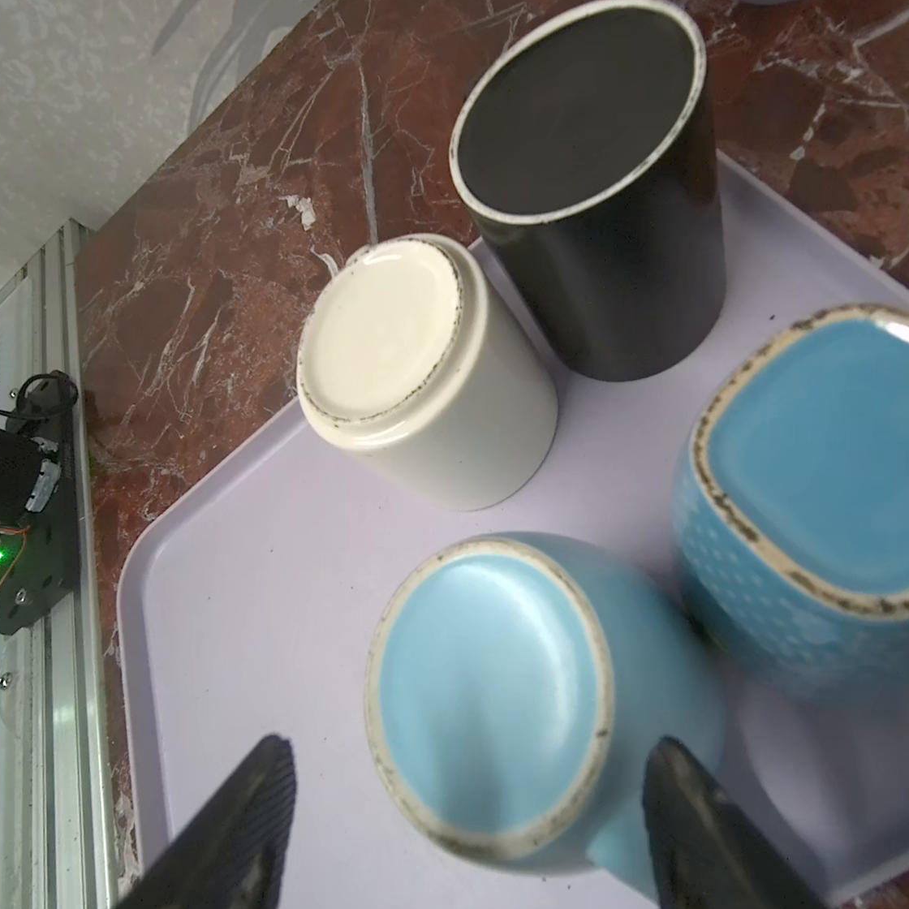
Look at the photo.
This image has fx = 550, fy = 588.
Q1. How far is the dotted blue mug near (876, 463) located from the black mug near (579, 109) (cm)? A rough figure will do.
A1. 13

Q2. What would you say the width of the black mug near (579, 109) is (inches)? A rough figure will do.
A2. 3

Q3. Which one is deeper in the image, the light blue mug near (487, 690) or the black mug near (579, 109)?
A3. black mug

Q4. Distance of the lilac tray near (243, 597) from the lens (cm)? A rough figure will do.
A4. 29

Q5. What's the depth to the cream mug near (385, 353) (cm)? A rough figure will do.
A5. 19

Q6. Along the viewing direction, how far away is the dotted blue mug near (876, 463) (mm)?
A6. 94

